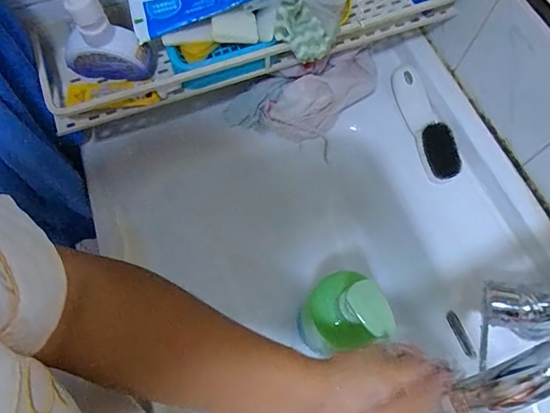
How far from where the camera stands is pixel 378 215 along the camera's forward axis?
0.583m

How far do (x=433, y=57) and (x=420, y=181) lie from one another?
0.182 meters

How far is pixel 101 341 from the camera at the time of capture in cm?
30.4

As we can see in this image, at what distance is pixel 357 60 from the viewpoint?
555 mm

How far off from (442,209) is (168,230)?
13.98 inches

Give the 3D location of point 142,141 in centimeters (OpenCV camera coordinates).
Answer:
(-17.8, -8.8, 56.2)

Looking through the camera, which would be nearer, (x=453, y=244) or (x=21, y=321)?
(x=21, y=321)

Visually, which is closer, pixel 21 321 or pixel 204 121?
pixel 21 321

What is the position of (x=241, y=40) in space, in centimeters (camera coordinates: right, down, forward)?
(-3.7, -18.2, 46.1)

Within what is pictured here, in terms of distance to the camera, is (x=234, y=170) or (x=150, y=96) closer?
(x=150, y=96)

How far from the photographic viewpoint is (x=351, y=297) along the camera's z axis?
40.6 centimetres

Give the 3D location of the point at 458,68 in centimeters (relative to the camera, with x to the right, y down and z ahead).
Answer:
(23.7, -18.0, 56.7)

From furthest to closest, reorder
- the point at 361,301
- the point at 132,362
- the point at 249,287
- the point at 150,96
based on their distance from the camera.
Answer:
1. the point at 249,287
2. the point at 150,96
3. the point at 361,301
4. the point at 132,362

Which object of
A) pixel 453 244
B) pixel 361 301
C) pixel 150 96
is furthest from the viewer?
pixel 453 244

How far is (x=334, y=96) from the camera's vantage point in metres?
0.529

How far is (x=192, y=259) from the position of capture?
595 mm

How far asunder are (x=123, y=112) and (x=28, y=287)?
27.3cm

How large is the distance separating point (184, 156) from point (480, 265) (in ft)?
1.277

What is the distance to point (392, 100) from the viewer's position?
1.836 ft

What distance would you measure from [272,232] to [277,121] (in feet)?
0.524

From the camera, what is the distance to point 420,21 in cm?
52.9

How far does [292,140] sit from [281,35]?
0.484 ft

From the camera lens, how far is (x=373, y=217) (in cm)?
58.7
